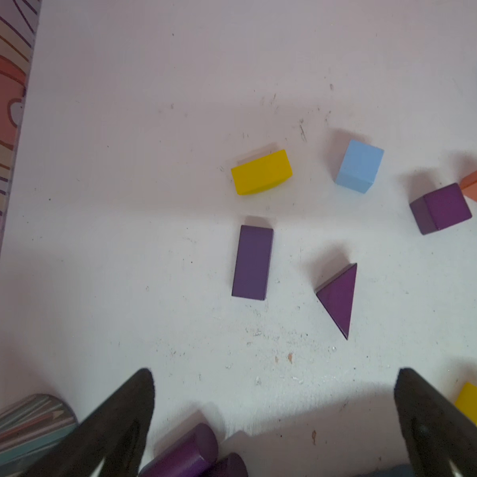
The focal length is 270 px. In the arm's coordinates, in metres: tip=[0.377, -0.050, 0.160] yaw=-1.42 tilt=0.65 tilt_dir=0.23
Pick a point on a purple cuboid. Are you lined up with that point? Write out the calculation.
Purple cuboid: at (251, 263)
Spot straight below the gripper: (283, 324)
Offset right in the picture: about -0.028 m
Offset up in the picture: about 0.051 m
Picture right, in the arm's axes = (cos(yaw), sin(yaw)) = (cos(-1.42), sin(-1.42)) = (0.150, -0.989)
Picture up, in the arm's axes = (-sin(yaw), cos(yaw)) = (0.989, 0.150)
Move = offset right * picture right + offset up * picture up = -0.028 * (0.150, -0.989) + 0.051 * (0.989, 0.150) = (0.046, 0.035) m
Target = tip + move = (0.377, -0.050) + (0.046, 0.035) = (0.423, -0.015) m
Distance to move = sqrt(0.046^2 + 0.035^2) = 0.058 m
Lined up (within 0.02 m)? 0.058 >= 0.02, so no
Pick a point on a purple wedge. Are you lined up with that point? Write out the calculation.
Purple wedge: at (338, 297)
Spot straight below the gripper: (283, 324)
Offset right in the picture: about 0.044 m
Offset up in the picture: about 0.024 m
Picture right, in the arm's axes = (cos(yaw), sin(yaw)) = (cos(-1.42), sin(-1.42)) = (0.150, -0.989)
Picture up, in the arm's axes = (-sin(yaw), cos(yaw)) = (0.989, 0.150)
Move = offset right * picture right + offset up * picture up = 0.044 * (0.150, -0.989) + 0.024 * (0.989, 0.150) = (0.030, -0.040) m
Target = tip + move = (0.377, -0.050) + (0.030, -0.040) = (0.407, -0.090) m
Distance to move = sqrt(0.030^2 + (-0.040)^2) = 0.050 m
Lined up (within 0.02 m)? 0.050 >= 0.02, so no
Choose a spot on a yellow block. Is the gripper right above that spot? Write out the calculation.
Yellow block: at (261, 171)
Spot straight below the gripper: (283, 324)
Offset right in the picture: about -0.019 m
Offset up in the picture: about 0.128 m
Picture right, in the arm's axes = (cos(yaw), sin(yaw)) = (cos(-1.42), sin(-1.42)) = (0.150, -0.989)
Picture up, in the arm's axes = (-sin(yaw), cos(yaw)) = (0.989, 0.150)
Move = offset right * picture right + offset up * picture up = -0.019 * (0.150, -0.989) + 0.128 * (0.989, 0.150) = (0.124, 0.038) m
Target = tip + move = (0.377, -0.050) + (0.124, 0.038) = (0.501, -0.012) m
Distance to move = sqrt(0.124^2 + 0.038^2) = 0.130 m
Lined up (within 0.02 m)? 0.130 >= 0.02, so no
